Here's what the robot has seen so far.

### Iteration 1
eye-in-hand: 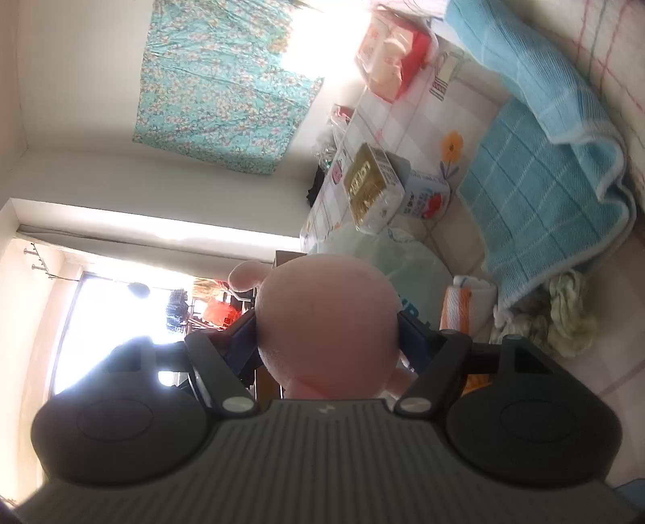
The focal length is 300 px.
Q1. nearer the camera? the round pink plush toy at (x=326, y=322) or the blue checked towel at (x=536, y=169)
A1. round pink plush toy

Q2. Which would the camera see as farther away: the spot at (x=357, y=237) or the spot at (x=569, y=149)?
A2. spot at (x=357, y=237)

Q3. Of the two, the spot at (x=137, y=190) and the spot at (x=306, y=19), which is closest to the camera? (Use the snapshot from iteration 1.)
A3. spot at (x=306, y=19)

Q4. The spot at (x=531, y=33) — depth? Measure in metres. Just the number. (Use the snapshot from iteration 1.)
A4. 0.096


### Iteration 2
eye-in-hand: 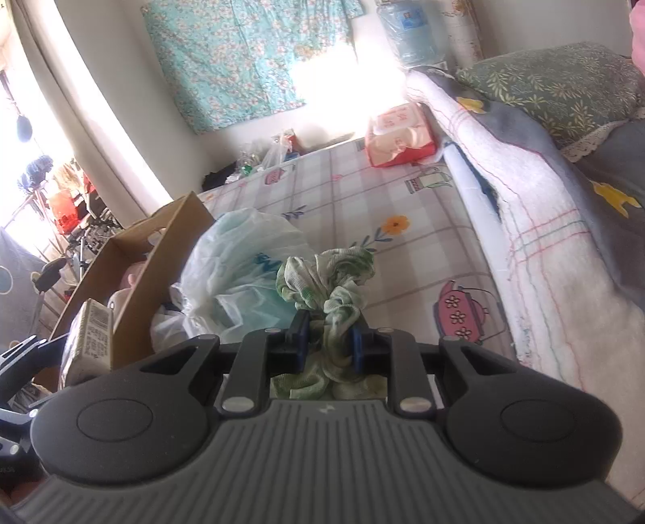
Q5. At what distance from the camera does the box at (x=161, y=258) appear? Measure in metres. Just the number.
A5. 0.368

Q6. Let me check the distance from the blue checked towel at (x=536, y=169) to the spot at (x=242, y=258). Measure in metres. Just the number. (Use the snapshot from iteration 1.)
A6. 1.974

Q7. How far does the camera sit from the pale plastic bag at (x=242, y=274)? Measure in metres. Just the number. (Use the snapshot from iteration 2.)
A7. 0.285

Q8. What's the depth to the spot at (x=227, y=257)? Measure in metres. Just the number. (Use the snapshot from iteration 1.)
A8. 1.984

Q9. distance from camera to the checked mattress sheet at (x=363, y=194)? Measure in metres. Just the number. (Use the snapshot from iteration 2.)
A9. 0.461

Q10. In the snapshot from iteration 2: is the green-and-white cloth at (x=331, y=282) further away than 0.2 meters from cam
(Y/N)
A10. N.

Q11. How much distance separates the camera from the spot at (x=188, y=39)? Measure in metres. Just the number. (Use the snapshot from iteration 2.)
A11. 1.497

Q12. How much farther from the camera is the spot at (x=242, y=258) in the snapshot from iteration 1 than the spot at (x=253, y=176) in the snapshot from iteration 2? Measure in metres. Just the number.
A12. 1.276

